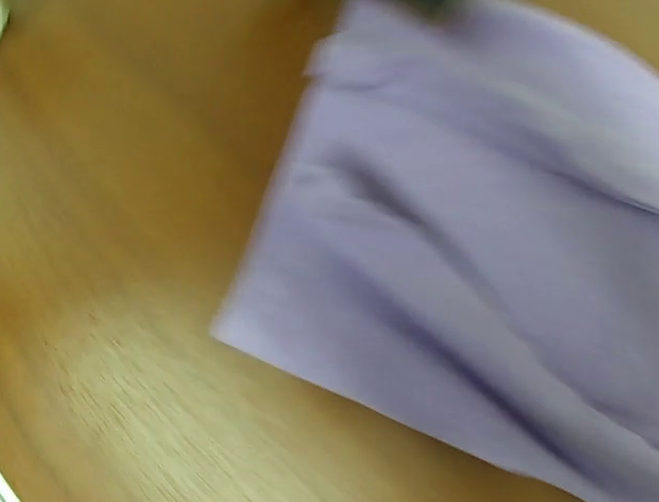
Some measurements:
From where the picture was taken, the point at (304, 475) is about 17.6 centimetres away.
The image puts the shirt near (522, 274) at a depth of 18.7 centimetres.
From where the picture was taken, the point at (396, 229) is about 19.1 centimetres away.
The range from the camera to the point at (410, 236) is 19.0 centimetres.
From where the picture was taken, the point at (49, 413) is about 18.3 centimetres away.
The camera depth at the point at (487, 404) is 17.6 centimetres.
